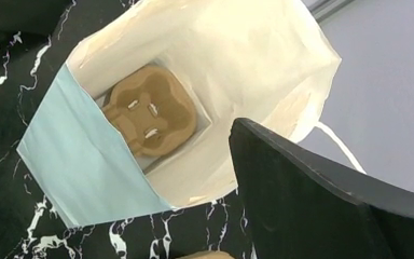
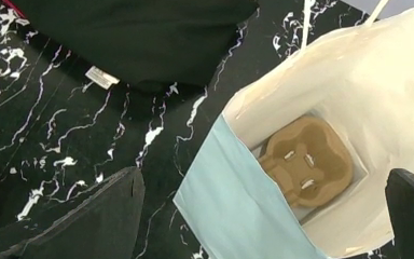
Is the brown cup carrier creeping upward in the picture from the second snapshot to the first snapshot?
yes

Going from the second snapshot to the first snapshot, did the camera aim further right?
yes

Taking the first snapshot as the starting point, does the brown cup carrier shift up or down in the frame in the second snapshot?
down

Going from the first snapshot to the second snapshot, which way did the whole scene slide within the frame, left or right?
right

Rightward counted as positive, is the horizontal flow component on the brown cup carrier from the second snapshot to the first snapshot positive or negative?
negative

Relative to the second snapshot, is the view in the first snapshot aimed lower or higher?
lower

